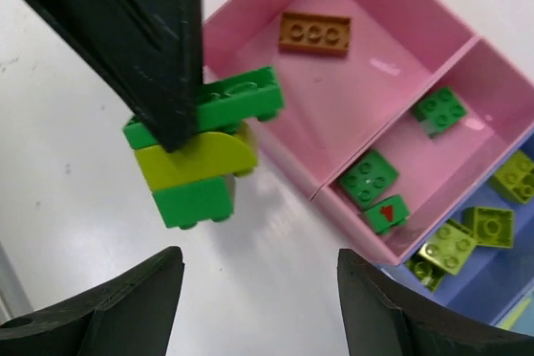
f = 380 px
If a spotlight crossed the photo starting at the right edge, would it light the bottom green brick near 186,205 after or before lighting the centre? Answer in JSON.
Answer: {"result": "after"}
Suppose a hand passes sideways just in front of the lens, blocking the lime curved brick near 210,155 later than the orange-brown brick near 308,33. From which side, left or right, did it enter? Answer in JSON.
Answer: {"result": "right"}
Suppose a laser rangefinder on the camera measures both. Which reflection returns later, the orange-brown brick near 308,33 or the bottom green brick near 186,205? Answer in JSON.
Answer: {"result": "the orange-brown brick"}
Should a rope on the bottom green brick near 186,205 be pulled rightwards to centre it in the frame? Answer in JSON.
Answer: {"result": "yes"}
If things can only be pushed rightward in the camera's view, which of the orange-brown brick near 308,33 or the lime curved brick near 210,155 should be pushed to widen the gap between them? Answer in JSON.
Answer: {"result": "the orange-brown brick"}
